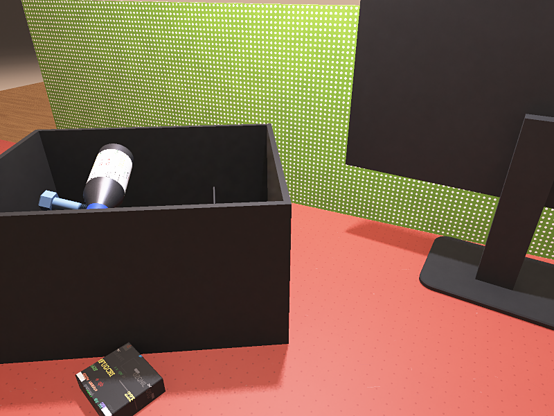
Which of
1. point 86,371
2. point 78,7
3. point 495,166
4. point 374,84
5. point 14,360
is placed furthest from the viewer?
point 78,7

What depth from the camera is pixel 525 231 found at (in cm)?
58.3

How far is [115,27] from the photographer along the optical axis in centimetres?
122.8

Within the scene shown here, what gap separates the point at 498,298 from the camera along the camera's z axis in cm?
61.5

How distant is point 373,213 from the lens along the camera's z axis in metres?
1.137

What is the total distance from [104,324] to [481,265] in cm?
56.8

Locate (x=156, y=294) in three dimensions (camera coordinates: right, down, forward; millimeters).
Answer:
(-147, 106, 486)

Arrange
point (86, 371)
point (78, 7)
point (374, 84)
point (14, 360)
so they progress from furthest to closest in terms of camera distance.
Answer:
point (78, 7) → point (374, 84) → point (14, 360) → point (86, 371)

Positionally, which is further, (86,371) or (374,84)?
(374,84)

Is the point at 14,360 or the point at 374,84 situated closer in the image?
the point at 14,360

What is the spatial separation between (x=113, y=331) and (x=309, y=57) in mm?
799

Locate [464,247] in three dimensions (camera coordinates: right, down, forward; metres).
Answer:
(0.348, 0.073, 0.736)

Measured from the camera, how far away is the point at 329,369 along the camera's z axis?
20.13 inches

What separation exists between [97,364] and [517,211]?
0.608m

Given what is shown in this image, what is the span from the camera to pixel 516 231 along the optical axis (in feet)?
1.934

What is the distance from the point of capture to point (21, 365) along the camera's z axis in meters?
0.516

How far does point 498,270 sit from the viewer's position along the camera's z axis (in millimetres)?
629

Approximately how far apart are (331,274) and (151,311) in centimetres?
31.2

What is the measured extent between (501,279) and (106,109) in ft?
4.312

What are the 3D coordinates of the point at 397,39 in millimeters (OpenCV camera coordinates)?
(179, -250, 587)

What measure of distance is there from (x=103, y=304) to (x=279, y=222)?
24.1cm

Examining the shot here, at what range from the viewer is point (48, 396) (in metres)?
0.477
